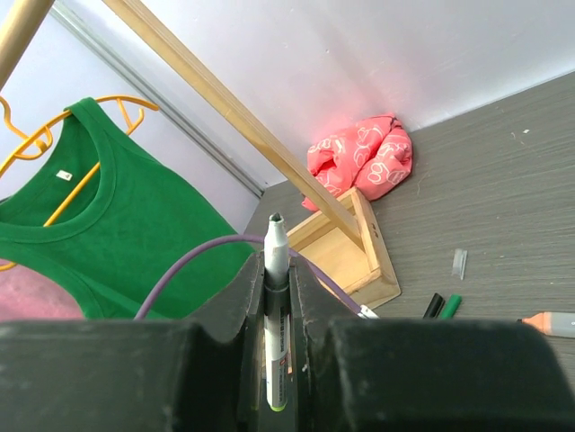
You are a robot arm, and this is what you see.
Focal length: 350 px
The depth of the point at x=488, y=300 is 41.5 cm.
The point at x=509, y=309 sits 39.2 cm from the camera.
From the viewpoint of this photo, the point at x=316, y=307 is 8.8 cm away.
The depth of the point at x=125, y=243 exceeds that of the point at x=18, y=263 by 9.8 cm.
